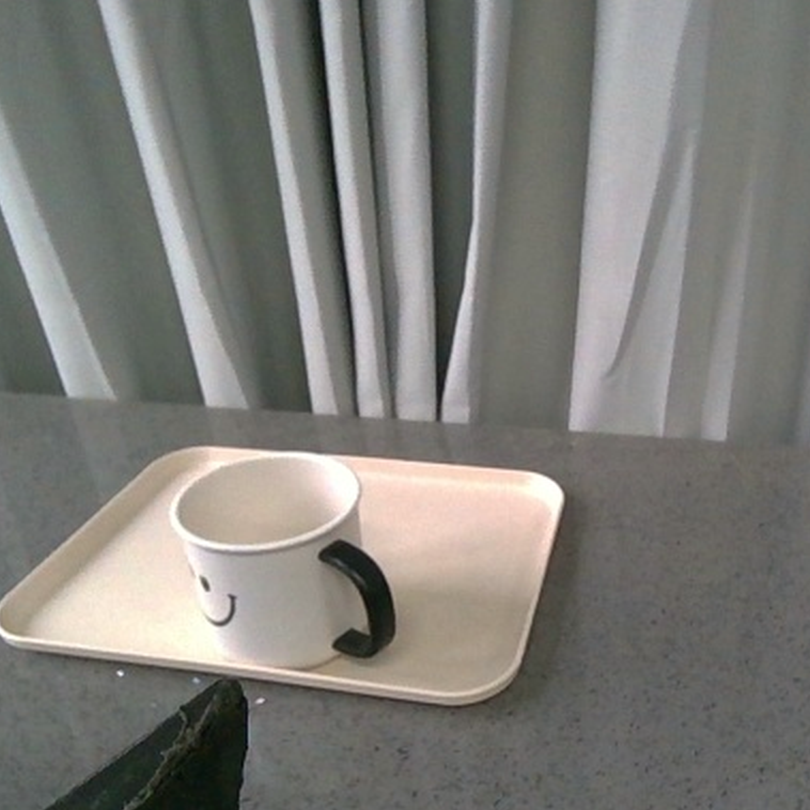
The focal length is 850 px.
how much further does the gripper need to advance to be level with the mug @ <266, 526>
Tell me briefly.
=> About 340 mm along the axis.
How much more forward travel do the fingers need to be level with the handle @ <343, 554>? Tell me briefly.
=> 276 mm ahead.
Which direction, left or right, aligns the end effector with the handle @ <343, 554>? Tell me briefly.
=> Looks like left.
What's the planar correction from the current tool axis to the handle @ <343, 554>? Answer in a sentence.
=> It's 101 mm to the left and 155 mm down in the gripper's frame.
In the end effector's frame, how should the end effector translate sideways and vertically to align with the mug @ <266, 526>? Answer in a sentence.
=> It's 160 mm to the left and 178 mm down in the gripper's frame.
